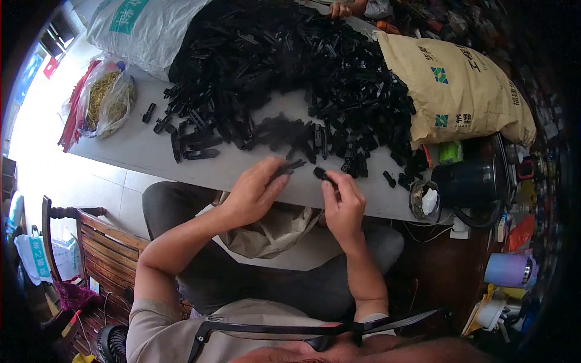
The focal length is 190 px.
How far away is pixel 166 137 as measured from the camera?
13.06 inches

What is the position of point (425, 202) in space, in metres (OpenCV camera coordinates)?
(0.384, 0.053, 0.409)

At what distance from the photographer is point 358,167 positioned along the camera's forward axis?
40.9cm

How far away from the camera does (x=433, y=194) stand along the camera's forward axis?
16.00 inches

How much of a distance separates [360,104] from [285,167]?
25.7 cm

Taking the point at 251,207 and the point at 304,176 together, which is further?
the point at 304,176

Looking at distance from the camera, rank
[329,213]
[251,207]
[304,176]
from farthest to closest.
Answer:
[304,176], [329,213], [251,207]

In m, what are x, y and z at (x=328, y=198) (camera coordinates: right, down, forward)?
(0.075, 0.027, 0.330)

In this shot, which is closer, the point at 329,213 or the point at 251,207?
the point at 251,207

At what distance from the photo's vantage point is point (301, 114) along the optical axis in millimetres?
395

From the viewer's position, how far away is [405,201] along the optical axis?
1.447 ft

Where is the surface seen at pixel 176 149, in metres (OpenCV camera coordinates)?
(-0.228, -0.070, 0.332)

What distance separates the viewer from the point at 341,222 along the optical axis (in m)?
0.318

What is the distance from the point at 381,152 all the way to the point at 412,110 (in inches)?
6.00

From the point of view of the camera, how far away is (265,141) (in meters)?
0.381

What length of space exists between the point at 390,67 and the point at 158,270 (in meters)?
0.758

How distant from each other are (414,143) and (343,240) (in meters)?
0.341

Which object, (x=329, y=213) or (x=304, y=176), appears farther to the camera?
(x=304, y=176)

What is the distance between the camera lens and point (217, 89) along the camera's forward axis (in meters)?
0.333

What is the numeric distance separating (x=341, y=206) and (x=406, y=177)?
0.286m

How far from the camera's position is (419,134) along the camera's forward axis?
15.89 inches

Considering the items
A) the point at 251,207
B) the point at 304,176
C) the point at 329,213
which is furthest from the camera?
the point at 304,176

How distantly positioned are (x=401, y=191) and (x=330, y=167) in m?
0.230
